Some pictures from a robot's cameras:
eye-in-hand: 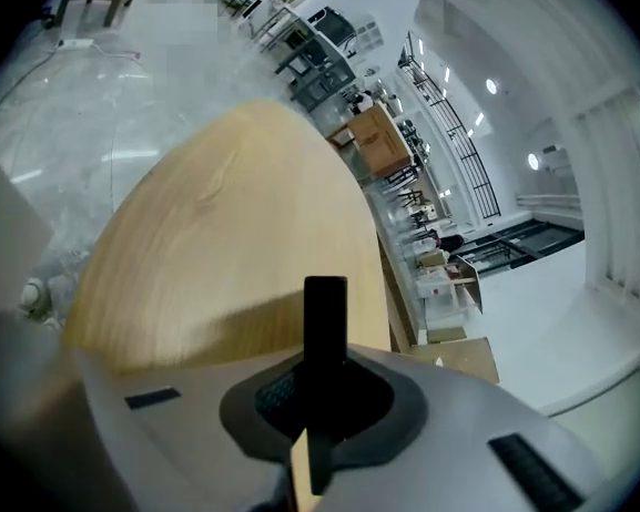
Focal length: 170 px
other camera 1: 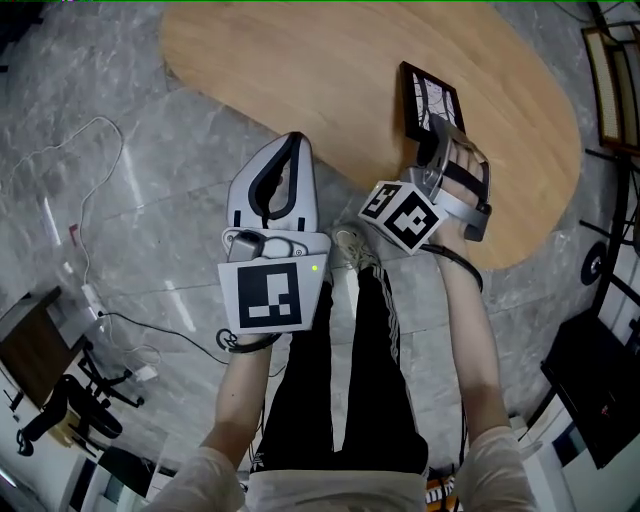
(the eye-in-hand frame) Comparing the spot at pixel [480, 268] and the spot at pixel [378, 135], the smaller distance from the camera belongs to the spot at pixel [378, 135].
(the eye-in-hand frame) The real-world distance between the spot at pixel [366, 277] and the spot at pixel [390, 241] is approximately 161 cm.
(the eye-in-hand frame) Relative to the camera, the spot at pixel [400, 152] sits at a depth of 119 cm.
